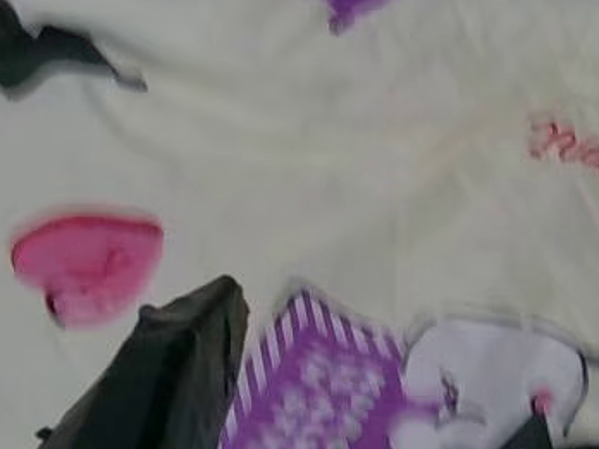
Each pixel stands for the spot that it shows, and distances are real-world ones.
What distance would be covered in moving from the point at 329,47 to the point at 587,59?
0.16 metres

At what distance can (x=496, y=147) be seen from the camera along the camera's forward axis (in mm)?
380

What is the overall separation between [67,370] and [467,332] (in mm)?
172

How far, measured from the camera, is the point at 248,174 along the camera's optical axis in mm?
381

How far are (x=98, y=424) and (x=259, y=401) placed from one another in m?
0.22

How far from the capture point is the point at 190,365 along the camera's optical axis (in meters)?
0.09

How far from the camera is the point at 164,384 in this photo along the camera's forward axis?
7.9cm

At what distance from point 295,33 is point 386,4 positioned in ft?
0.22

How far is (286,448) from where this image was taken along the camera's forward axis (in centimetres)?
27.4

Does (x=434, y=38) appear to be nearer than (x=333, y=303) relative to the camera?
No

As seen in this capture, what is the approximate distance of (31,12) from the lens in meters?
0.47

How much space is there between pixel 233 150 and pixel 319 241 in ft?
0.28

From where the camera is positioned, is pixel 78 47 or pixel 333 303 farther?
pixel 78 47

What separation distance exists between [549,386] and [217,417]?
0.745ft

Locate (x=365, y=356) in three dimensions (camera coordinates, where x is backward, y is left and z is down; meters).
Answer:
(-0.296, -0.029, 0.057)

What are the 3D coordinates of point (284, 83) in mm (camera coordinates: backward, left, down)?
(-429, 8, -86)

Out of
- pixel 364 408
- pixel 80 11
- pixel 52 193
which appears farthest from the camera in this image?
pixel 80 11

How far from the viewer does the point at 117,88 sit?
0.43 metres

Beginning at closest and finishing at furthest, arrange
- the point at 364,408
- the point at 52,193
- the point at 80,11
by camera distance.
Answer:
the point at 364,408 < the point at 52,193 < the point at 80,11

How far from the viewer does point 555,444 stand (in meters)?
0.27

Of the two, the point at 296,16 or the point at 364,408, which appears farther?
the point at 296,16

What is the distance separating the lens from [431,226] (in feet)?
1.13

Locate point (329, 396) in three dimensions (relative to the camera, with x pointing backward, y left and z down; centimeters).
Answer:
(-28.5, -1.3, 7.1)
